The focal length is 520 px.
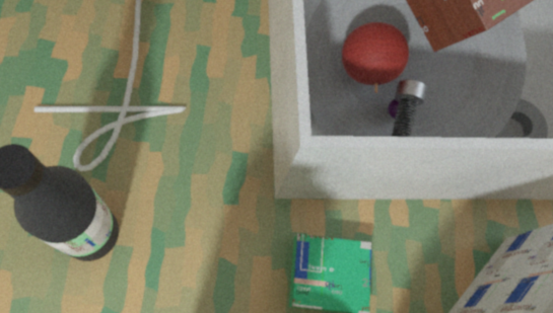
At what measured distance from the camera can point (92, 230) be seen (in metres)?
0.439

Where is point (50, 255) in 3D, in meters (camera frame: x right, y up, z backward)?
(-0.233, -0.102, -0.523)

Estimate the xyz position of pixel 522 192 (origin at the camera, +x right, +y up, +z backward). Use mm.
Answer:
(267, -39, -579)

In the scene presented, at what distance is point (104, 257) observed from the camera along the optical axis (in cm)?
52.9

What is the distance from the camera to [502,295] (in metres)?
0.476

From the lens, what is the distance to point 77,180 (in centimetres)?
40.0

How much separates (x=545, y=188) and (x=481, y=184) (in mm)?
79

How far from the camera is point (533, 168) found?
491 millimetres

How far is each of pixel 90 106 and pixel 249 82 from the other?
7.26 inches

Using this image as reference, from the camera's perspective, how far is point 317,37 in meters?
0.597

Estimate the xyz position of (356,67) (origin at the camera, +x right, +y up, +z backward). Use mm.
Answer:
(84, 94, -547)

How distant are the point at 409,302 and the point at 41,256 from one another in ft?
1.265

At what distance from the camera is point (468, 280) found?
0.569 m

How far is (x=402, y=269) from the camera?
1.849 ft

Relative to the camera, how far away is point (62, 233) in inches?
15.56
